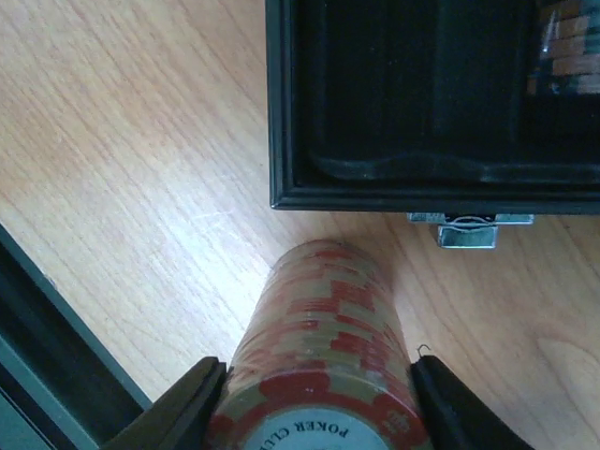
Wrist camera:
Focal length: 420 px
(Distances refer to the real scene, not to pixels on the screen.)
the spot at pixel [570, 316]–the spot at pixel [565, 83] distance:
0.078 meters
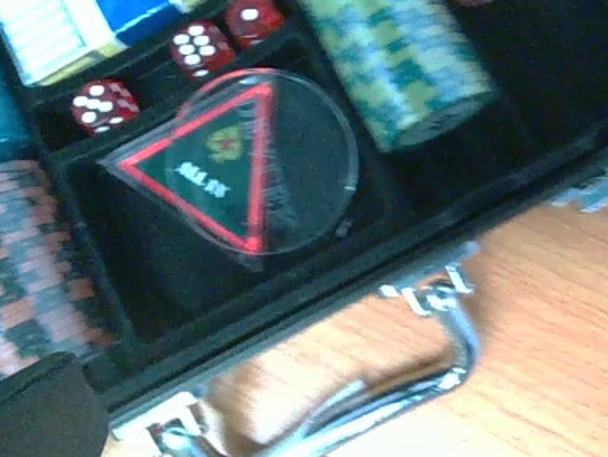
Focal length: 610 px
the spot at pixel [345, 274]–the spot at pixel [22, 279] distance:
0.100 meters
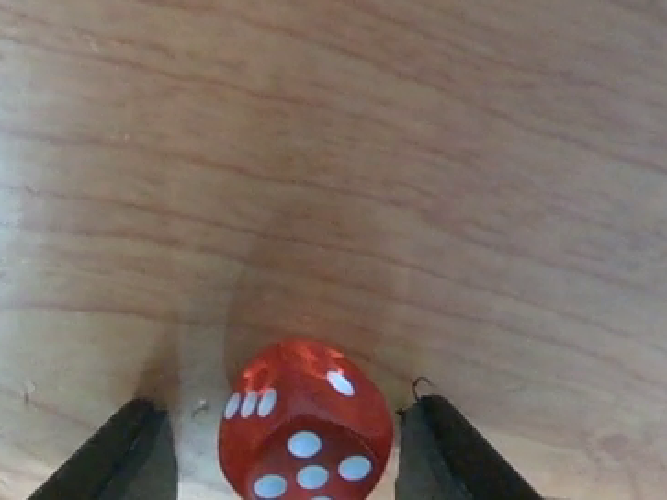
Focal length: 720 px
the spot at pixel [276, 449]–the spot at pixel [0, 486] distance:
0.043 meters
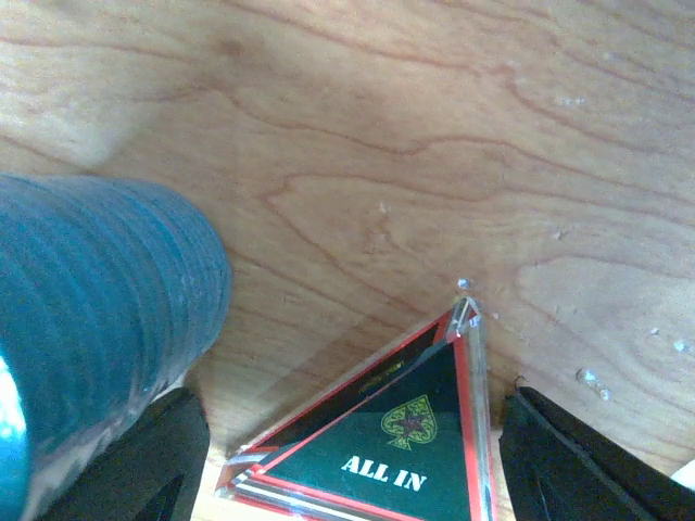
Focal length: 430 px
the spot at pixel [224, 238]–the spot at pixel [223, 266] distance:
0.006 meters
